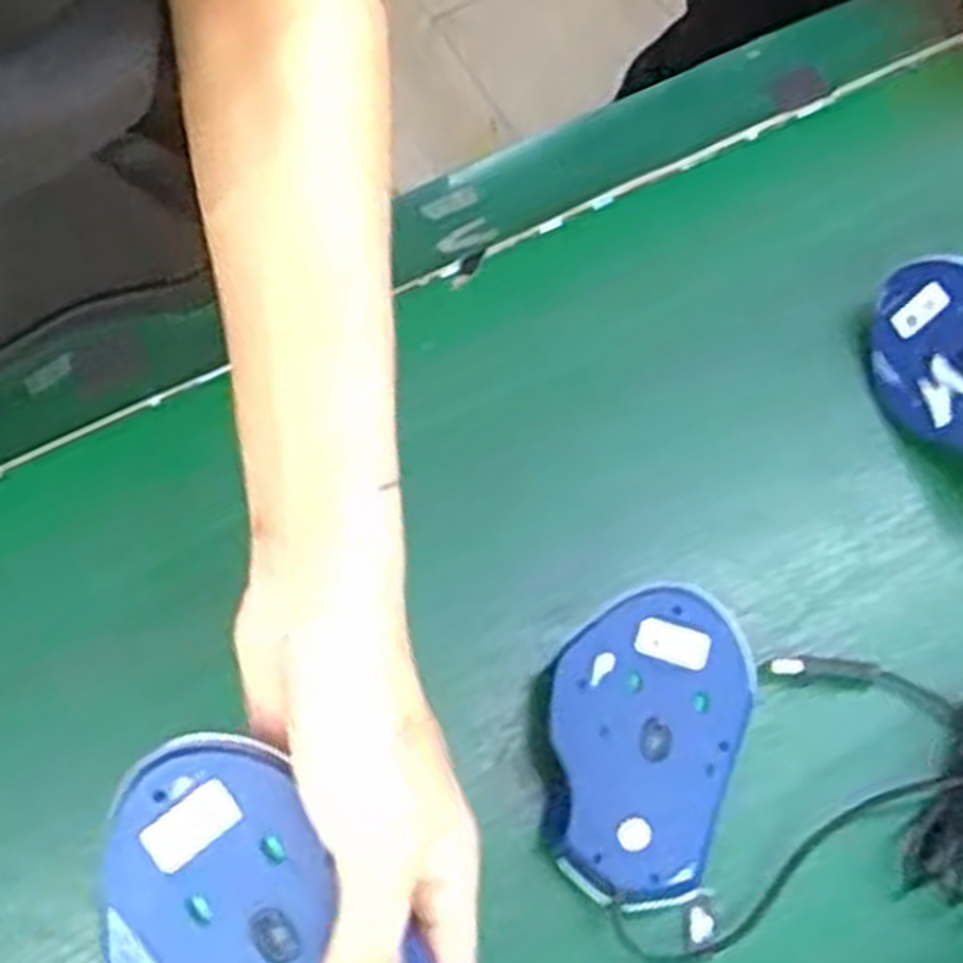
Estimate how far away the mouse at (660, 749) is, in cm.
48.6
